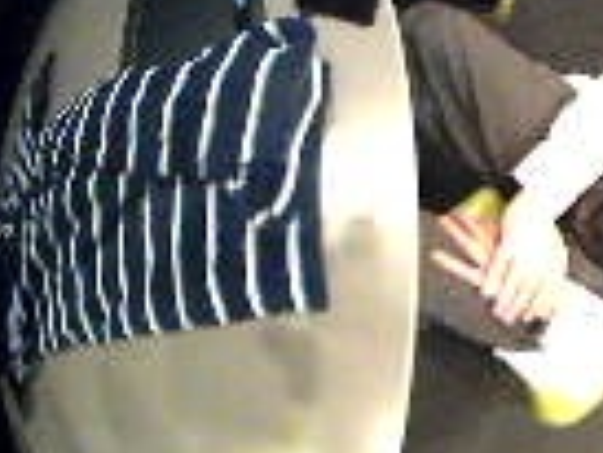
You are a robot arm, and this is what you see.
### If you measured from the camera, would the point at (363, 305) or the point at (411, 81) be closer? Use a full sentence.
Of the point at (363, 305) and the point at (411, 81), the one in front from the camera's view is the point at (363, 305).

### How much further away from here is the point at (481, 10) than the point at (376, 50)? Use a full sentence.
Along the optical axis, the point at (481, 10) is offset behind the point at (376, 50) by 27.2 cm.

### Say the depth of the point at (442, 358). Tell me briefly.
The point at (442, 358) sits 91.6 cm from the camera.

### What is the true 3D distance from the point at (376, 50) to the point at (310, 76)? Use a full sentence.
The point at (376, 50) and the point at (310, 76) sit about 6.5 cm from each other.

### Estimate how far the point at (411, 81) lies from the point at (442, 358) in the physical scene. Use a full sentence.
The real-world distance between the point at (442, 358) and the point at (411, 81) is approximately 78.3 cm.

